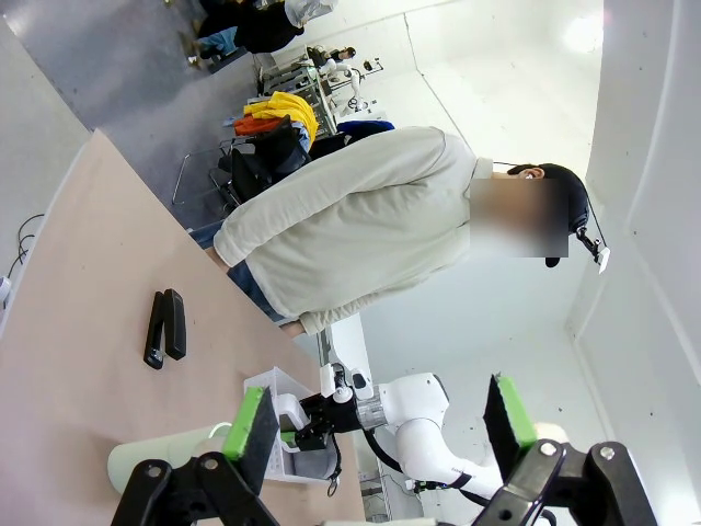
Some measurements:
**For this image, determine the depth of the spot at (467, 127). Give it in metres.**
3.37 m

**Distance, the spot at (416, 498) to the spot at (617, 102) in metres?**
2.79 m

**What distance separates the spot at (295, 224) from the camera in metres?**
0.93 m

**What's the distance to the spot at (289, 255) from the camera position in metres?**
0.95 m

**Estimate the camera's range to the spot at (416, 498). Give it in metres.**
2.41 m

